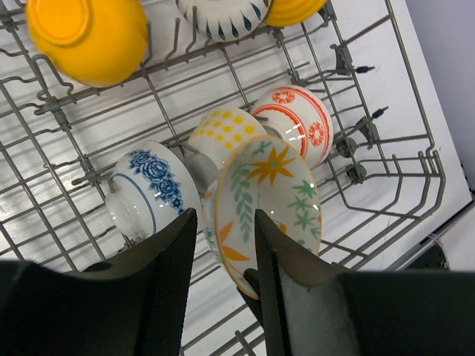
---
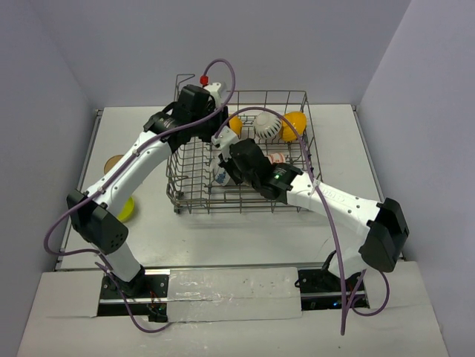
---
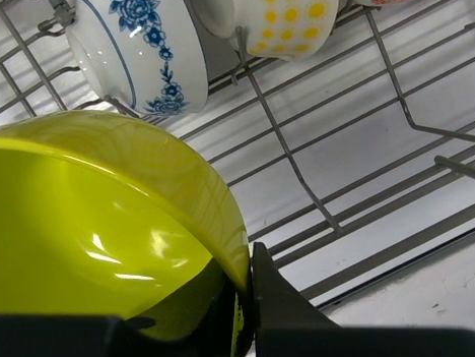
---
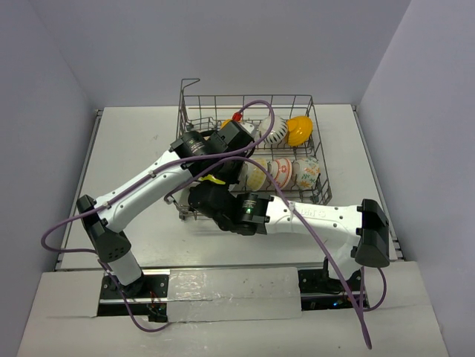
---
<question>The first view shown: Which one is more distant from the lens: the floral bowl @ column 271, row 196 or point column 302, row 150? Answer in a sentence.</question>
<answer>It's point column 302, row 150.</answer>
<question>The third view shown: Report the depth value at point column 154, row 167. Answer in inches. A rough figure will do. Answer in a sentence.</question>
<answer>It's roughly 4 inches from the lens.</answer>
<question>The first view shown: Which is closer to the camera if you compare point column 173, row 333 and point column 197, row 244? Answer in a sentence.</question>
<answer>Pretty sure it's point column 173, row 333.</answer>
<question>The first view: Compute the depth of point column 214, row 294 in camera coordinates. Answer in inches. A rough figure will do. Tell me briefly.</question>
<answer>16 inches or so.</answer>
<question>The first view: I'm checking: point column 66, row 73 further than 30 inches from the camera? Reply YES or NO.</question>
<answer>NO</answer>
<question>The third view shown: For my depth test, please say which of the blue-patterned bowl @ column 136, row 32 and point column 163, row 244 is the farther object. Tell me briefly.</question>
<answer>Farther: the blue-patterned bowl @ column 136, row 32</answer>
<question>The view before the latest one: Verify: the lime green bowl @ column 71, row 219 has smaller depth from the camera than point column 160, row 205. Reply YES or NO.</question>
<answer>NO</answer>
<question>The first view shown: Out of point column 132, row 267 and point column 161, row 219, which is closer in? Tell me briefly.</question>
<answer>Point column 132, row 267, it seems.</answer>
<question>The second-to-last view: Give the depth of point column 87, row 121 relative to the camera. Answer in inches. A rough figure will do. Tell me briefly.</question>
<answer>About 5 inches.</answer>
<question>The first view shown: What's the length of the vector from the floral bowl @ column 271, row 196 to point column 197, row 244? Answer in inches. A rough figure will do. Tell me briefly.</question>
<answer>Roughly 7 inches.</answer>
